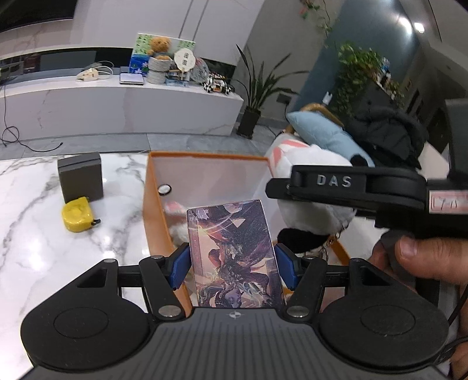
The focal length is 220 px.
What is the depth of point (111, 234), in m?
0.283
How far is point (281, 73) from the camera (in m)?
1.596
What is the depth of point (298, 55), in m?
1.535
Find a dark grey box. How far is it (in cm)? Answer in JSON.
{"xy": [80, 177], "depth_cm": 26.6}
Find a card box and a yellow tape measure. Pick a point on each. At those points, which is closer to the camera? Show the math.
Card box: pixel (234, 257), depth ~ 12.7 cm
Yellow tape measure: pixel (77, 215), depth ~ 25.7 cm
Compare the depths: 12.7 < 25.7
Answer: card box
